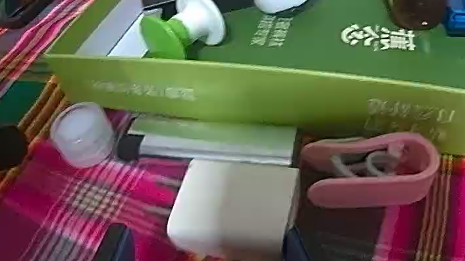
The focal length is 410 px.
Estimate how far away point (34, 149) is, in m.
0.199
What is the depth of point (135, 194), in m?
0.166
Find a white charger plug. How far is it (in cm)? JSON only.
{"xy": [235, 210], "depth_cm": 12.9}
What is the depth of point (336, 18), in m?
0.211
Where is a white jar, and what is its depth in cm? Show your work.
Location: (82, 133)
Endpoints: (58, 151), (111, 121)
Apparent size = √((111 - 58)² + (151 - 121)²) = 61 px
True size ≈ 2.8 cm
Depth = focal length · true size / apparent size = 410 · 2.8 / 61 = 18.8 cm
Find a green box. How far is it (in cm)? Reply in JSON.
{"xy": [274, 92], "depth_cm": 14.9}
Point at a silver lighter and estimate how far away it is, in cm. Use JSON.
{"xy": [215, 142], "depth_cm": 16.4}
